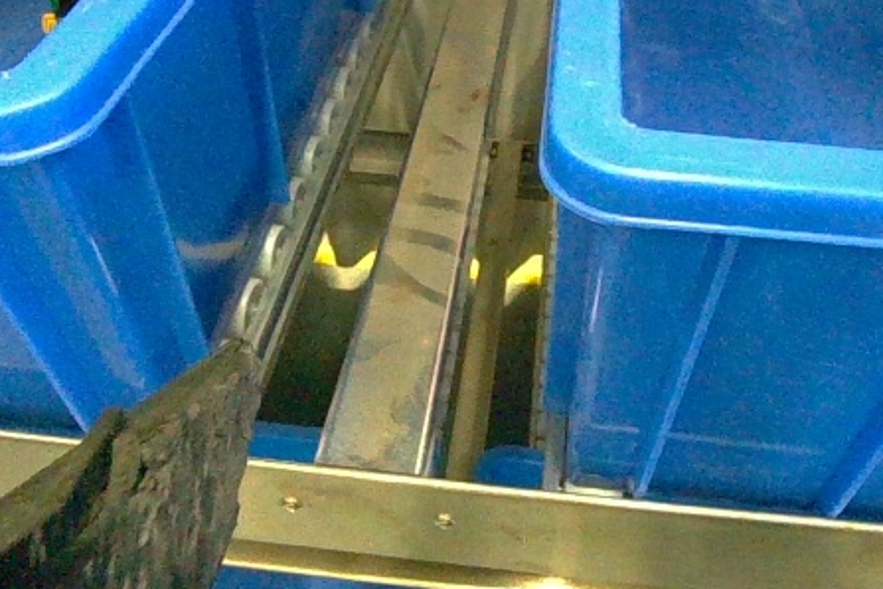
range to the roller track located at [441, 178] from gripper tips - 0.298 m
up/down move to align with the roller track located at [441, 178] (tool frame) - down: 0.116 m
